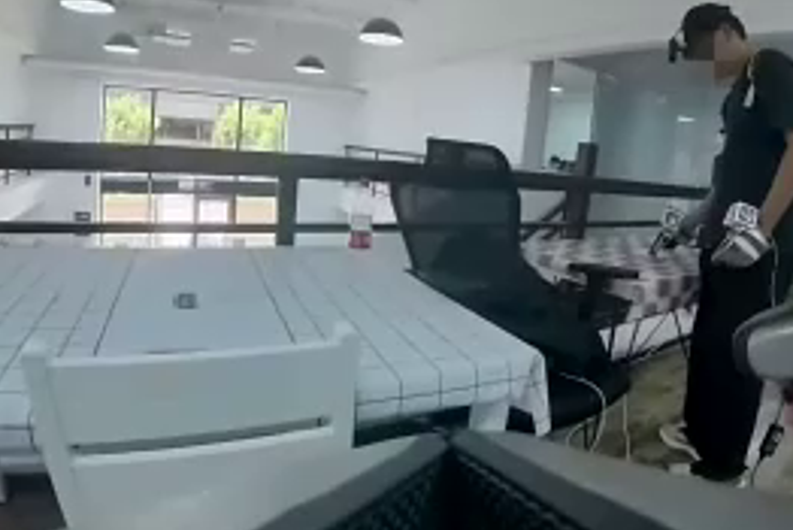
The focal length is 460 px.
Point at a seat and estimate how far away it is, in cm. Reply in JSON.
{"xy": [464, 231], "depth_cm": 153.9}
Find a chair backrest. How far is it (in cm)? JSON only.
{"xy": [161, 419], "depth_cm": 44.4}
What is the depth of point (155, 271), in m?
0.951
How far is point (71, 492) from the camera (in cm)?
39.1
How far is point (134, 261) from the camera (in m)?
0.978
